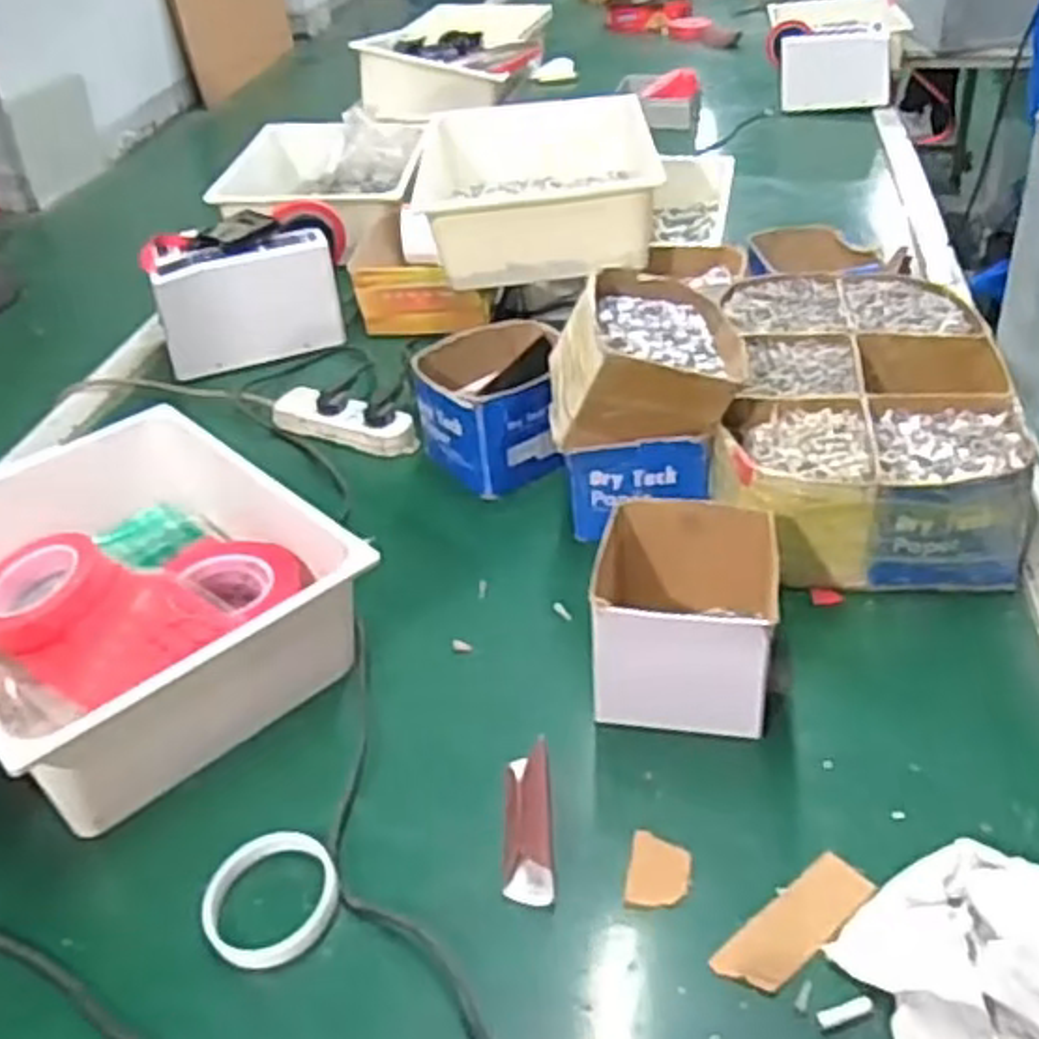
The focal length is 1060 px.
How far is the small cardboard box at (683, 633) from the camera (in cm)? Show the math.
Edge pixels: (683, 500), (683, 732)
Physical size: about 18.2 cm
Size in the image = 732 - 500 = 232 px
Distance from the camera = focal length * physical size / size in the image = 1060 * 18.2 / 232 = 83.2 cm
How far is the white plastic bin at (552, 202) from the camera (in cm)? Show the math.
Edge pixels: (414, 180), (664, 180)
Physical size: about 32.0 cm
Size in the image = 664 - 414 = 250 px
Distance from the camera = focal length * physical size / size in the image = 1060 * 32.0 / 250 = 135.7 cm
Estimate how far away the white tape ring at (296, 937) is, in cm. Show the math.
Edge pixels: (271, 832), (270, 970)
Physical size: about 9.0 cm
Size in the image = sqrt((271 - 270)^2 + (970 - 832)^2) = 138 px
Distance from the camera = focal length * physical size / size in the image = 1060 * 9.0 / 138 = 69.1 cm
